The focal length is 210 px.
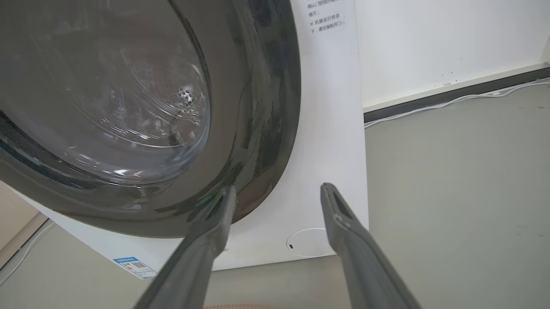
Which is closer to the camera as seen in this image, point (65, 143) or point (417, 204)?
point (65, 143)

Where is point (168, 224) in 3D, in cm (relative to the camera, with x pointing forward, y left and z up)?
(29.9, 15.1, -9.9)

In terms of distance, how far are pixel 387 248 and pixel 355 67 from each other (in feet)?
1.283

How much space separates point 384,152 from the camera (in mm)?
647

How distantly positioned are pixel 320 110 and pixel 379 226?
37.3 centimetres

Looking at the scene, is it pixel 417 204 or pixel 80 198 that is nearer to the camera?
pixel 80 198

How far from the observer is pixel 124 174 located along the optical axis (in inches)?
11.36

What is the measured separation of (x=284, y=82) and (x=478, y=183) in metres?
0.591

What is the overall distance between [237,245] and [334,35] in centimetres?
37.4

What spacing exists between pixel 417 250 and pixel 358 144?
31.6 centimetres

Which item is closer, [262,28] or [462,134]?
[262,28]

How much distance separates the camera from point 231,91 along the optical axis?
0.584 feet

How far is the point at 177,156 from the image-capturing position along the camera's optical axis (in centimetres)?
27.6

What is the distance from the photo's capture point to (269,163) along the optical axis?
0.211 m

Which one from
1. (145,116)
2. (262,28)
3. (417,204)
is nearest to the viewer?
(262,28)

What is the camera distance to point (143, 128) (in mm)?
280

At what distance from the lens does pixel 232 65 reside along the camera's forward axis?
0.539 ft

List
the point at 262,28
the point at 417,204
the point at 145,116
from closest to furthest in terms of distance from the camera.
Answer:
1. the point at 262,28
2. the point at 145,116
3. the point at 417,204

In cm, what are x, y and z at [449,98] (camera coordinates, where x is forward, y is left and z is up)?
(73.0, -62.3, 20.3)

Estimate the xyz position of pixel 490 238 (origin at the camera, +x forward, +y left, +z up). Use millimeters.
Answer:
(386, -417, -161)

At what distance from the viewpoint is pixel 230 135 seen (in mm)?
204

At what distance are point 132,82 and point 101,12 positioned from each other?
0.245 feet

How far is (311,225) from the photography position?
35.6cm
